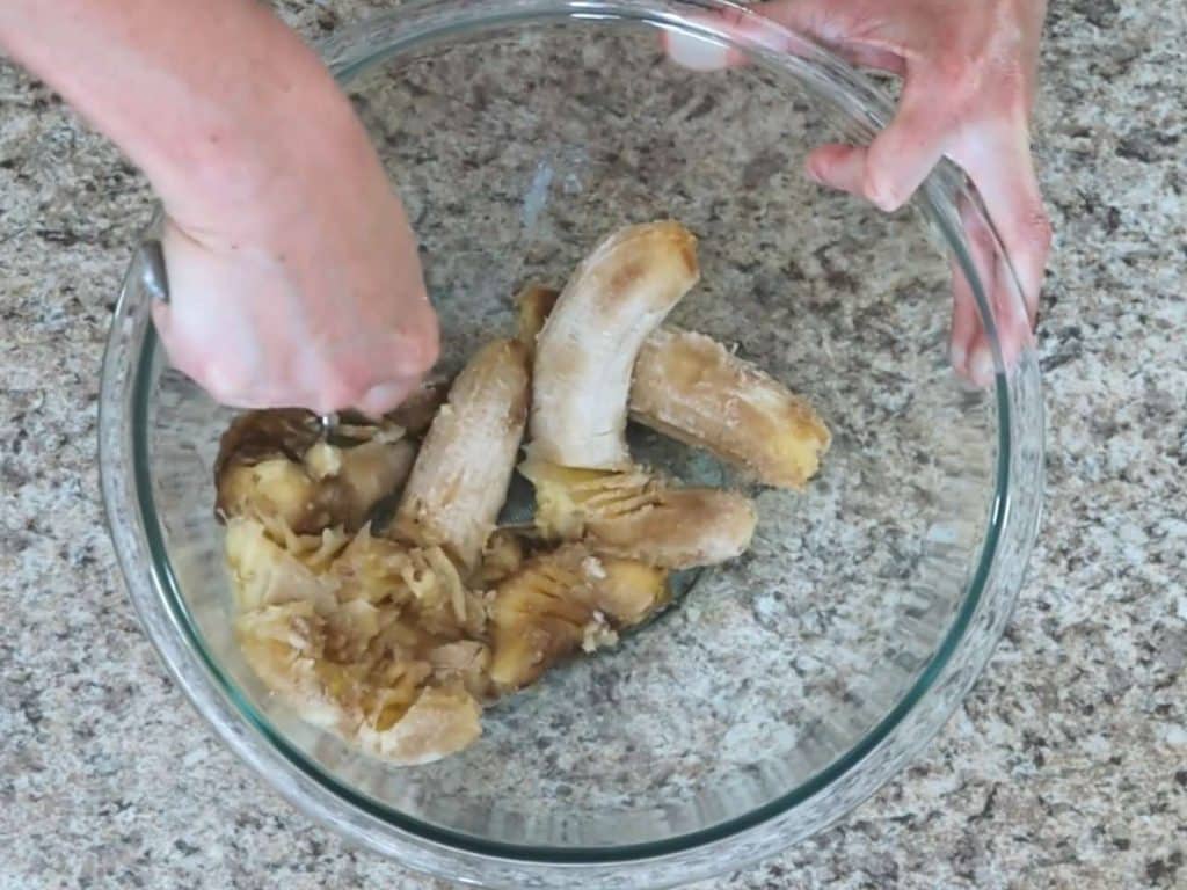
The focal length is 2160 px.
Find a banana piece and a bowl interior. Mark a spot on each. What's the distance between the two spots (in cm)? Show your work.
Banana piece: pixel (711, 401), depth ≈ 68.4 cm
Bowl interior: pixel (759, 292), depth ≈ 73.1 cm
Gap across the image ≈ 4.2 cm
Depth gap = 73.1 − 68.4 = 4.7 cm
Distance = √(gap across the image² + depth gap²) = √(4.2² + 4.7²) = 6.3 cm
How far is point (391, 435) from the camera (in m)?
0.691
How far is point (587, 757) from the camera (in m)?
0.698
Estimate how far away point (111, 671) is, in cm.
74.0
